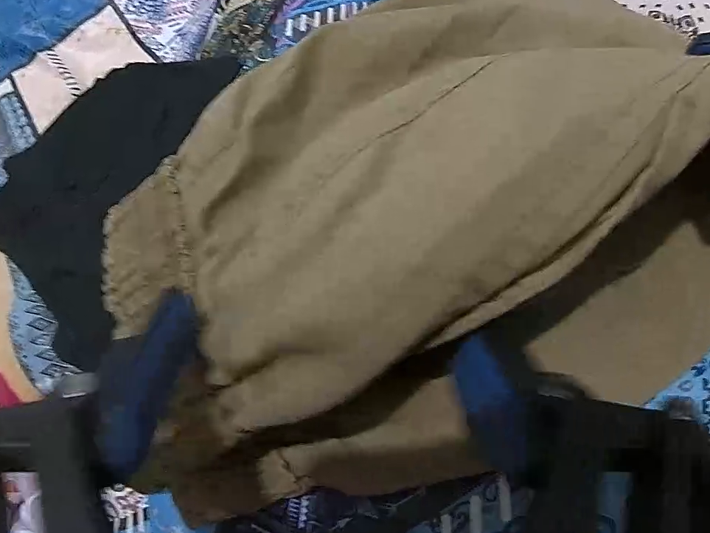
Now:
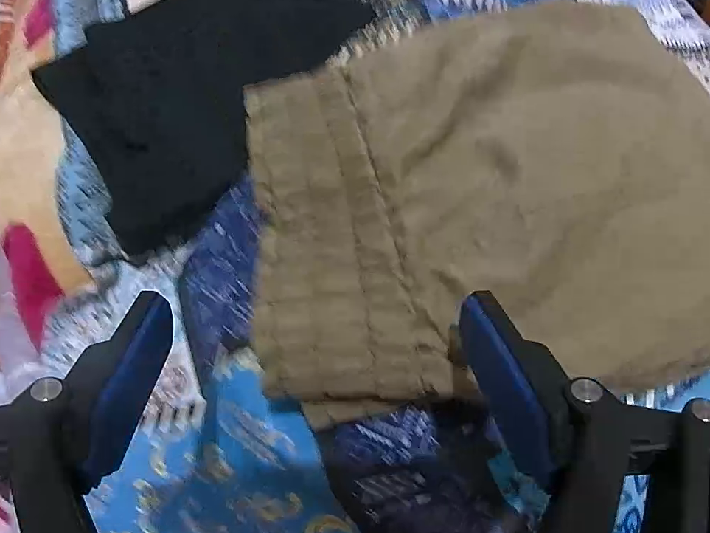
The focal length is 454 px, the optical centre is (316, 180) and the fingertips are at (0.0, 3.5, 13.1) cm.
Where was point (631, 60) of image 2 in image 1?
[514, 9]
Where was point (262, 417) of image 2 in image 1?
[176, 522]
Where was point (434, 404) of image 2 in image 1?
[309, 492]
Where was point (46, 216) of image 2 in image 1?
[9, 359]
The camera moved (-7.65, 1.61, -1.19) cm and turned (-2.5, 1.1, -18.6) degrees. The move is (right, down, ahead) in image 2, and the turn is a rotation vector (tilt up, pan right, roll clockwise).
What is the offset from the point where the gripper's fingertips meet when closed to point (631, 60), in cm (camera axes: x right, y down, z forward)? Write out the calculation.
Match in image 1: (514, 9)
Lens distortion: too large to triangulate
Depth ≈ 21.4 cm
Right of the camera ≈ 18.6 cm
Down from the camera ≈ -7.1 cm
From the fingertips = (right, down, depth) − fingertips = (18.6, -7.1, 21.4) − (0.0, 3.5, 13.1) = (18.6, -10.6, 8.3) cm
Between the fingers? no
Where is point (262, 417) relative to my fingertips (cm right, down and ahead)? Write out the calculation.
Match in image 1: (176, 522)
Lens distortion: too large to triangulate
Depth ≈ 14.9 cm
Right of the camera ≈ -2.0 cm
Down from the camera ≈ 8.7 cm
From the fingertips = (right, down, depth) − fingertips = (-2.0, 8.7, 14.9) − (0.0, 3.5, 13.1) = (-2.0, 5.2, 1.8) cm
Between the fingers? no
